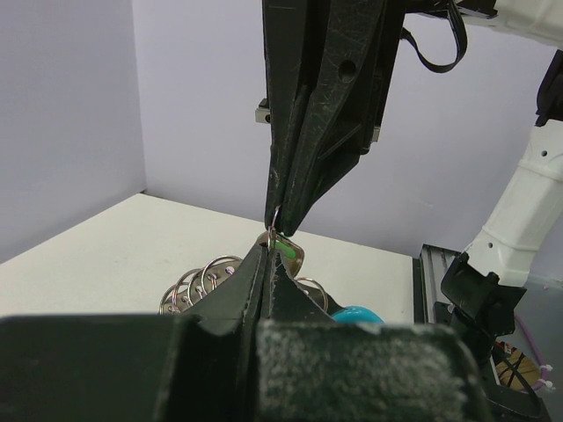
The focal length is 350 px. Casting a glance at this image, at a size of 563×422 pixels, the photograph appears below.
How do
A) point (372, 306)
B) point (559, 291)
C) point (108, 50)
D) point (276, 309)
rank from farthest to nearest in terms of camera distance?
point (108, 50) > point (559, 291) > point (372, 306) > point (276, 309)

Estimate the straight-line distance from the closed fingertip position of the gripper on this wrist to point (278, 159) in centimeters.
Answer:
4.7

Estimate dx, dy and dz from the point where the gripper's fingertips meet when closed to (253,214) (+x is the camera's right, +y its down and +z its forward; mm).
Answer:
(-62, -17, 747)

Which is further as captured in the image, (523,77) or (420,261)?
(420,261)

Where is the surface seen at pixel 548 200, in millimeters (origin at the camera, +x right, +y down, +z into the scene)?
(301, -16, 383)

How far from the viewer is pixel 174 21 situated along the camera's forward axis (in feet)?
2.504

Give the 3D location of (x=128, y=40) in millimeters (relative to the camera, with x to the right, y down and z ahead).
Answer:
(-349, -403, 792)

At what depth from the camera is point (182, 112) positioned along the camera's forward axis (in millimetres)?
847

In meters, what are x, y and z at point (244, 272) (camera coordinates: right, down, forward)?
(-0.011, 0.018, 0.110)

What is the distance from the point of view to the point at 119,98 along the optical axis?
802mm

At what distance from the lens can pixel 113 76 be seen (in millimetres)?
773

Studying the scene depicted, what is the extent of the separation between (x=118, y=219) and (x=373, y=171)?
0.582 metres

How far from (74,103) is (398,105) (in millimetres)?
652

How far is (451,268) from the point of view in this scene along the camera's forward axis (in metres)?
0.474

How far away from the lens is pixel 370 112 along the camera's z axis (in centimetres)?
19.0

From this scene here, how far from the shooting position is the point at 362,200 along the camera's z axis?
0.789 m

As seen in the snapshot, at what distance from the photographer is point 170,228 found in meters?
0.772

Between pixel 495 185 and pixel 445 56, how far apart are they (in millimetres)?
272

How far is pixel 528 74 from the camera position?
1.970 ft

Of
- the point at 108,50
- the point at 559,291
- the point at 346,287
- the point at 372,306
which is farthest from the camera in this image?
the point at 108,50

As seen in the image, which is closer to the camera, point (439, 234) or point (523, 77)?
point (523, 77)

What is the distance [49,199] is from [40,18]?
325 mm

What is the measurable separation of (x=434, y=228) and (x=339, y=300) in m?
0.312

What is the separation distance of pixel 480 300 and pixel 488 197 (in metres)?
0.355

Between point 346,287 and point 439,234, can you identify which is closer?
point 346,287

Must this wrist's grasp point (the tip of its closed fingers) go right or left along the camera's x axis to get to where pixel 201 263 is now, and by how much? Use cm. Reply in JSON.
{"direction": "left", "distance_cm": 14.3}

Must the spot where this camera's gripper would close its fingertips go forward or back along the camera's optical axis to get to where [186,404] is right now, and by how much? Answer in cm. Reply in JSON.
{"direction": "back", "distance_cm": 11.1}
